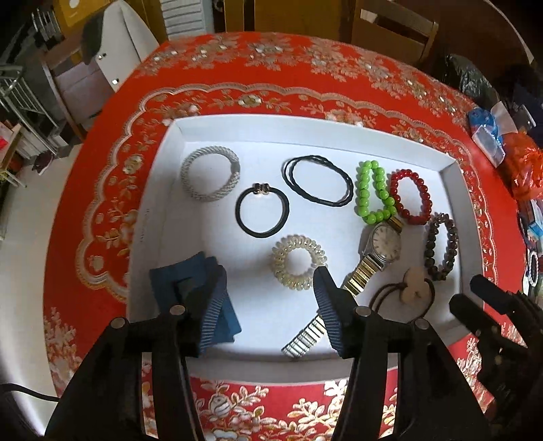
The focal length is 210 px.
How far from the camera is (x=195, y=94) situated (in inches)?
9.00

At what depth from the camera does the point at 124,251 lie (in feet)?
0.526

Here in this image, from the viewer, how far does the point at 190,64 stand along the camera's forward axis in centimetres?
25.9

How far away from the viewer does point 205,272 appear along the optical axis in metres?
0.134

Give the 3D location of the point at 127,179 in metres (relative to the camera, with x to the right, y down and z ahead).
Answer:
(-0.151, -0.045, 0.184)

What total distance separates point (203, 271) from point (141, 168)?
0.140m

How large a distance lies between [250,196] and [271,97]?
0.471 feet

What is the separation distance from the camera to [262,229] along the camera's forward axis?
0.170 m

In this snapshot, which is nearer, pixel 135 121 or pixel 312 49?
pixel 135 121

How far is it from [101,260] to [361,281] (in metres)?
0.242

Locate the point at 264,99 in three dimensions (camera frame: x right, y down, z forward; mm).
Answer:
(-5, -151, 227)

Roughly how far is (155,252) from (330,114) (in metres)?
0.241

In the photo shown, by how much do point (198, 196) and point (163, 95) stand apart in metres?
0.189

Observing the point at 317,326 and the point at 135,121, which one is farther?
the point at 135,121

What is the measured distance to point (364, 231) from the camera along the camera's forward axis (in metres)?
0.173

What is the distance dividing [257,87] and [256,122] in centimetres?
10.3

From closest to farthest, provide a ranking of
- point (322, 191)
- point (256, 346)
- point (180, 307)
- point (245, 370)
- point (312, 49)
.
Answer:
1. point (180, 307)
2. point (245, 370)
3. point (256, 346)
4. point (322, 191)
5. point (312, 49)

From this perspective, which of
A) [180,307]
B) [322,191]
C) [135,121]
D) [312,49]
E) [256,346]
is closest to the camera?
[180,307]

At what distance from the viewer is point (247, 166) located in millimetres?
189

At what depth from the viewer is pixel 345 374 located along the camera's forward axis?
11.2 cm

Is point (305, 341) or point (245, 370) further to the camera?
point (305, 341)

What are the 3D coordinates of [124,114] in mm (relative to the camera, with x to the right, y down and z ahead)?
(-208, -156, 219)

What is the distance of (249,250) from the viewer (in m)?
0.164
